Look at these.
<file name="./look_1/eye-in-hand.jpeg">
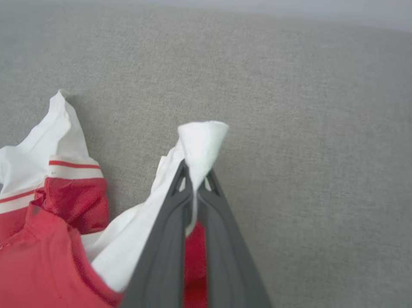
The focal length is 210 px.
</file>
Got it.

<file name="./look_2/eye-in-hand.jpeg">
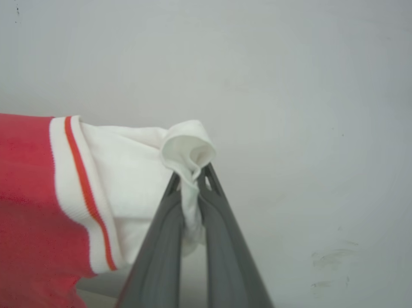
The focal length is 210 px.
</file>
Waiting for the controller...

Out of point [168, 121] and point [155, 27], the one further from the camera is point [168, 121].
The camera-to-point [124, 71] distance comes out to 31.3 centimetres.
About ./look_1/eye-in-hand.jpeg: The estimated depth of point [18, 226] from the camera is 17.7 centimetres.
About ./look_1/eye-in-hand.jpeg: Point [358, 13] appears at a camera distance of 39.2 centimetres.
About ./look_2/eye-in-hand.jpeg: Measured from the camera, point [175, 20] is 28.7 centimetres away.
